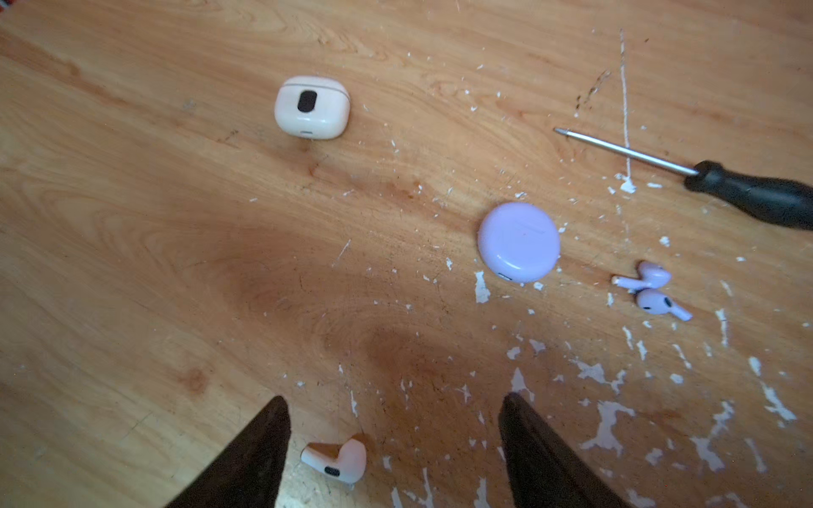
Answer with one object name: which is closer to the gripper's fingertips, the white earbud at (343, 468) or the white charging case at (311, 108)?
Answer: the white earbud
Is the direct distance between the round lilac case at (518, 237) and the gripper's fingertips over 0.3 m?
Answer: no
